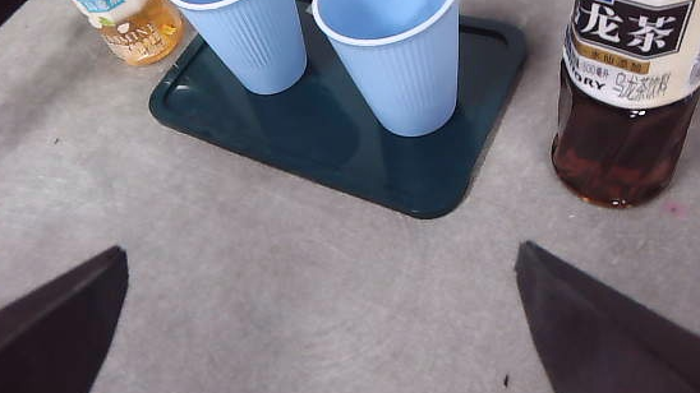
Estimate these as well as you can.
| pre-approach fingertip alignment for the dark bottle near [645, 21] | Right 11.8 cm; up 3.1 cm |
| the dark bottle near [645, 21] forward offset from fingertips along the tool axis | 10.7 cm |
| fingertip-to-tray near [316, 132] lateral offset | Left 0.5 cm |
